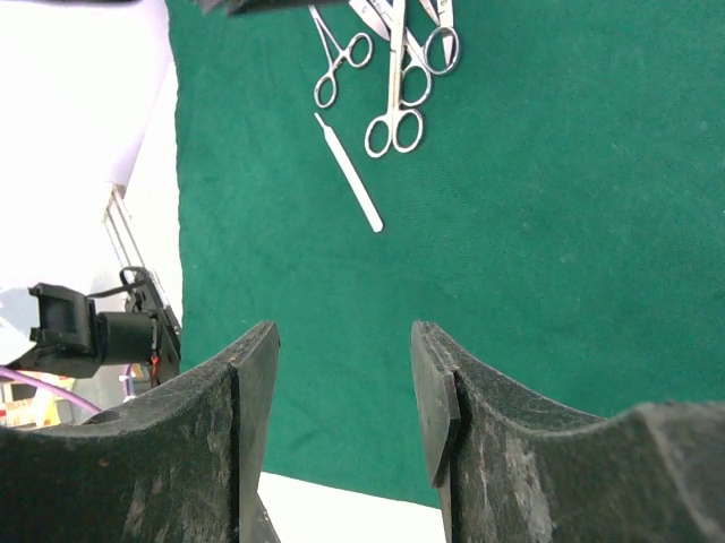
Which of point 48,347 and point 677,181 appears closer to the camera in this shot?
point 677,181

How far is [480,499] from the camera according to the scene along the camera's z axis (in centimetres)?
6.7

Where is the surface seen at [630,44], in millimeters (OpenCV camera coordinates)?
(126, -108, 208)

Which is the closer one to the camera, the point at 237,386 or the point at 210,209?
the point at 237,386

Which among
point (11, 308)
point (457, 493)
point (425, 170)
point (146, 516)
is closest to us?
point (146, 516)

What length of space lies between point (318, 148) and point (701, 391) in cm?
29.0

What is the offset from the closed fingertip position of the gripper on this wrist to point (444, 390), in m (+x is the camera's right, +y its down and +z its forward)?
(0.023, 0.006, -0.057)

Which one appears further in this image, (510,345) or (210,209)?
(210,209)

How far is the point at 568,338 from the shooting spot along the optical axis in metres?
0.22

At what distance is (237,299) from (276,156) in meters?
0.14

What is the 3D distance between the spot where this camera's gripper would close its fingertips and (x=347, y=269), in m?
0.18

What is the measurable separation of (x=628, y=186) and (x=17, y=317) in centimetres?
48.5

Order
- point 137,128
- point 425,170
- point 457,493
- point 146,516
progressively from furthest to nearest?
1. point 137,128
2. point 425,170
3. point 457,493
4. point 146,516

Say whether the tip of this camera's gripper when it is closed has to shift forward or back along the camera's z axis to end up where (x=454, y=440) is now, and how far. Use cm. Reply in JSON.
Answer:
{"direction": "back", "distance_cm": 6.1}

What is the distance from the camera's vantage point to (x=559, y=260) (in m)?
0.22

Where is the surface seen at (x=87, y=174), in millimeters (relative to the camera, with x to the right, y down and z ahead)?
(-414, -148, 660)

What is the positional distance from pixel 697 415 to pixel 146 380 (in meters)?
0.60

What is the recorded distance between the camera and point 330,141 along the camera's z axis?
13.77 inches

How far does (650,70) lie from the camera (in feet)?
0.66

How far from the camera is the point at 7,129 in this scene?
0.57 m

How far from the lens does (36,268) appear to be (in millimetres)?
708

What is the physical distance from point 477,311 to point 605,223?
8.0 cm

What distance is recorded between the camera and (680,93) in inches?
7.62

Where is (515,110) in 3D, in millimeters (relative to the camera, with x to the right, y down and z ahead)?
(84, -91, 246)

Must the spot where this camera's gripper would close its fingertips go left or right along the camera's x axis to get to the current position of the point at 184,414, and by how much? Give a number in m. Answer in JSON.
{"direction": "left", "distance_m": 0.023}

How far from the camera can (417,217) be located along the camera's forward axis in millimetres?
286
